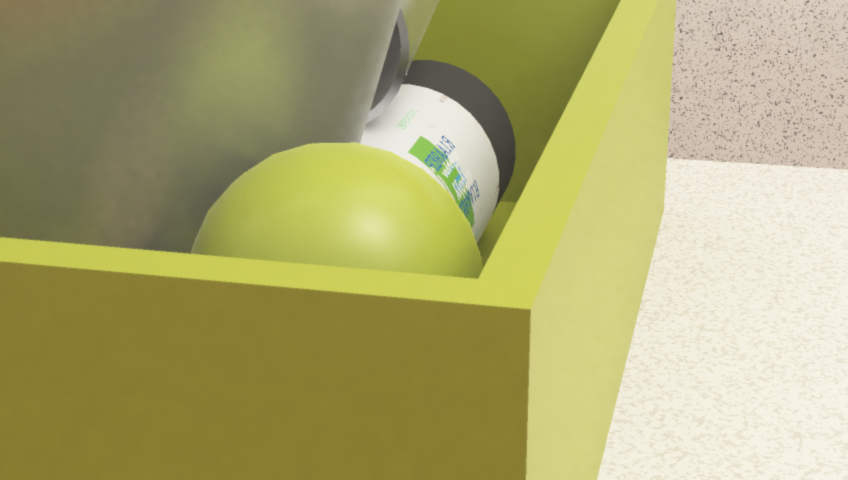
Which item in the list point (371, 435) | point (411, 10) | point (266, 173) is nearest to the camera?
point (371, 435)

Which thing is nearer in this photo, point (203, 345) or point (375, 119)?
point (203, 345)

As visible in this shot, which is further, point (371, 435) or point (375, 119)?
point (375, 119)

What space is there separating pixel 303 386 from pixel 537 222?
0.221 ft

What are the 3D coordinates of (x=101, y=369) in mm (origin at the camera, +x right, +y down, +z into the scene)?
(-69, 28, 335)

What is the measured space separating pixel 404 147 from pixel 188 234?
14.3 centimetres

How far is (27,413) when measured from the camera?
0.343 m

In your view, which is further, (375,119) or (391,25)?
(375,119)

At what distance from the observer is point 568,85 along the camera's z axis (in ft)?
2.266

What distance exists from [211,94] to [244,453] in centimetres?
10.5

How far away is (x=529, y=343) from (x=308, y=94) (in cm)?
13.4

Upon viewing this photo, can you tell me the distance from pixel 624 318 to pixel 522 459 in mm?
227

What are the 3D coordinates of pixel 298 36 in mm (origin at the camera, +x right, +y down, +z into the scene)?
(-32, -52, 401)

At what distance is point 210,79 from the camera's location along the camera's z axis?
1.295 feet

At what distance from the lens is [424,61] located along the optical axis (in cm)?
65.2

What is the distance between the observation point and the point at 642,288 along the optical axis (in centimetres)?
61.7

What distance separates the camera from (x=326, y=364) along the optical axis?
1.056 ft

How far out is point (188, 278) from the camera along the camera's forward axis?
0.322 meters

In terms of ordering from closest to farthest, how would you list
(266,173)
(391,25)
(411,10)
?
(266,173), (391,25), (411,10)

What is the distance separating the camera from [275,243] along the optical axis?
37.7 cm

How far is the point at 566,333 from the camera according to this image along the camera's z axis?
37.1 centimetres

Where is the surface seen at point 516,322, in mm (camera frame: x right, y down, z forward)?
(18, 16, 309)

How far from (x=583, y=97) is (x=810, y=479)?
141 millimetres
